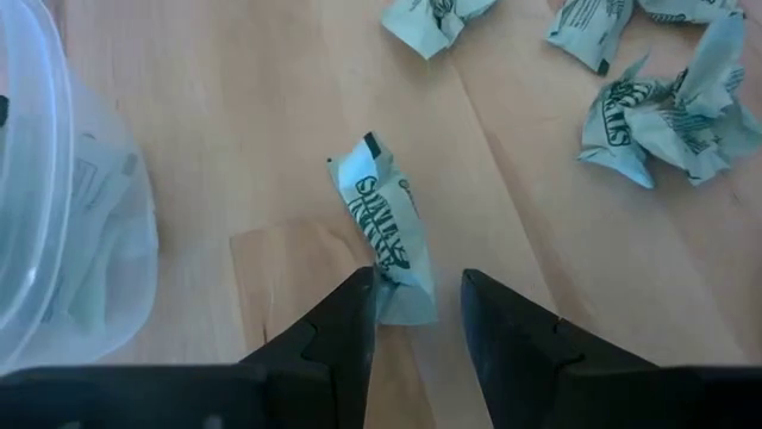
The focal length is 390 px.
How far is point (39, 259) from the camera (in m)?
0.061
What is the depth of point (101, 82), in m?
0.131
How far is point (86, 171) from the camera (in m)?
0.105
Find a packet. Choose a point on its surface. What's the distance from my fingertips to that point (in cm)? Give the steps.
Where the fingertips would meet: at (420, 285), depth ≈ 11.0 cm
Packet: at (387, 232), depth ≈ 10.4 cm
Ahead = object depth - fingertip depth = 10.4 - 11.0 = -0.6 cm
Right of the fingertips ≈ -0.9 cm
Down from the fingertips ≈ -1.5 cm
Total distance = √(ahead² + right² + down²) = √((-0.6)² + (-0.9)² + (-1.5)²) = 1.8 cm
